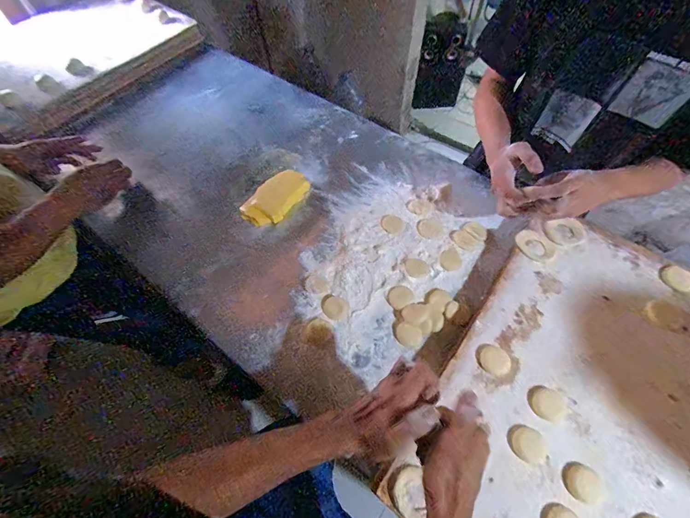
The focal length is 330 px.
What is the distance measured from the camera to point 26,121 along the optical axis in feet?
2.92

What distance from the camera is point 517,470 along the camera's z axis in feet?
1.42

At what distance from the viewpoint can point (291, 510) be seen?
41.5cm

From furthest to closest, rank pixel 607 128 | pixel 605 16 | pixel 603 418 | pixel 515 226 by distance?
pixel 515 226 → pixel 607 128 → pixel 605 16 → pixel 603 418

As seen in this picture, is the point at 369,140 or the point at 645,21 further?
the point at 369,140

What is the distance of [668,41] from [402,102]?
167.4cm

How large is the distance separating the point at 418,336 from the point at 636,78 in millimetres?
528

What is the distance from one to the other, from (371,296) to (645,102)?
540 mm

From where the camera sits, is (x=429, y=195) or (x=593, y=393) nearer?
(x=593, y=393)

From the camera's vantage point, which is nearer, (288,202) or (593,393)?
(593,393)

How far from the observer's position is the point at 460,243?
0.68 meters

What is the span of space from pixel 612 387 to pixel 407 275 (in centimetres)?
34.7

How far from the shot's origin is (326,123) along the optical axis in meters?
0.87

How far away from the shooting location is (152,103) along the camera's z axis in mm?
904

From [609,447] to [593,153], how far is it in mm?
479

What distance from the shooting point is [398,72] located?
1795mm

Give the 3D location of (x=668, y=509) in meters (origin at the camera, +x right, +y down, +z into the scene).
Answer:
(0.398, 0.307, 0.409)

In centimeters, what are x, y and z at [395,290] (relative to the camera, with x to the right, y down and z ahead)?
(9.4, 5.7, 61.2)

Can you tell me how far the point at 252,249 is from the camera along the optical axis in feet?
2.25

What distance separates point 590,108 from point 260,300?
678 mm

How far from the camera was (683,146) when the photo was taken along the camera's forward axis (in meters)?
0.55

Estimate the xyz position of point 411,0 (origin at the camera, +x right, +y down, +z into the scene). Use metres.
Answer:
(0.300, -1.165, 1.498)

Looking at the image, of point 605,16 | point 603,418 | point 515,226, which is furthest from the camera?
point 515,226
